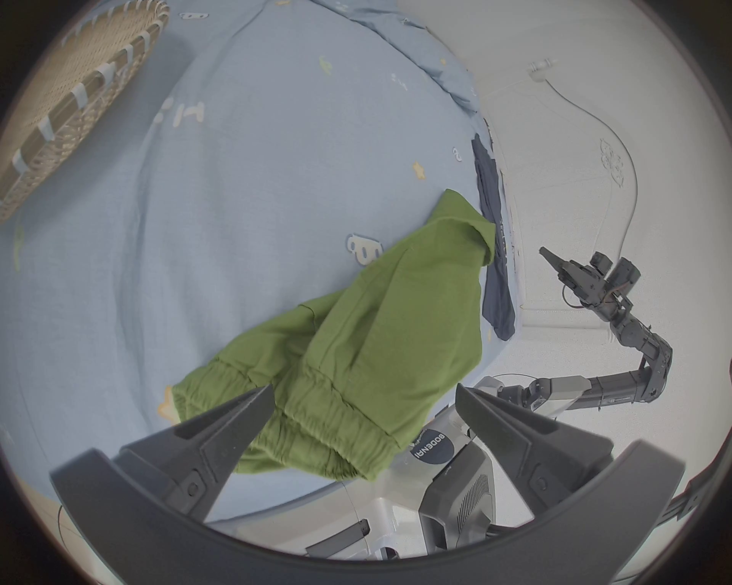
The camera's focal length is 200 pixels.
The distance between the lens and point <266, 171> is 148 millimetres.
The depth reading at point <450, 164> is 388 millimetres.
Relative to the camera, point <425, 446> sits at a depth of 258 millimetres.
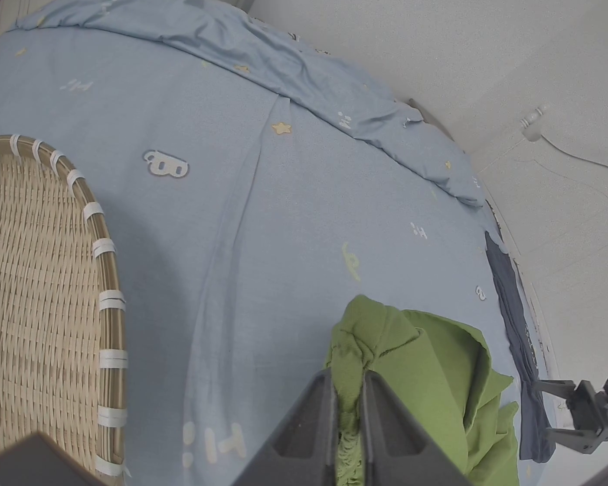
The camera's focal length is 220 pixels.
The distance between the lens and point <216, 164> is 251 millimetres.
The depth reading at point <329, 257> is 260 millimetres.
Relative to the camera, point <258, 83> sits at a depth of 386 millimetres.
